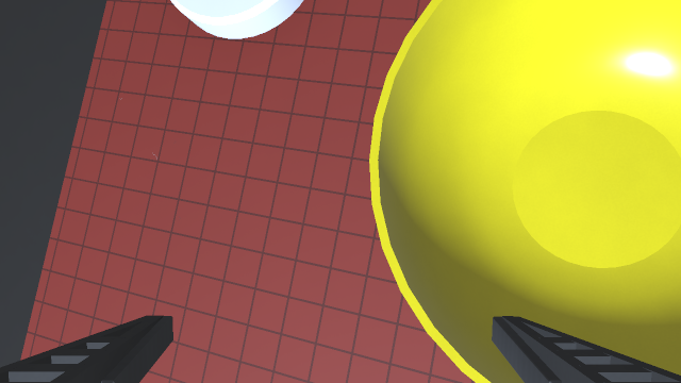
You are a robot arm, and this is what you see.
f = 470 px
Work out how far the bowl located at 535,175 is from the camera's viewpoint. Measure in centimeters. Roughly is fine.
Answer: 21
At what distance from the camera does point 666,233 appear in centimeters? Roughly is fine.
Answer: 20
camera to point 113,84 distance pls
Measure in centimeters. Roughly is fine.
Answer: 29
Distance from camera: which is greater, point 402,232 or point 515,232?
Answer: point 515,232
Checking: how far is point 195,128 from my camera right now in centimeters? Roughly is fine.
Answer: 27
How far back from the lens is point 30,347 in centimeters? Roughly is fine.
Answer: 28
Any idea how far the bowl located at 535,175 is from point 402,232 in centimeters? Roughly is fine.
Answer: 8
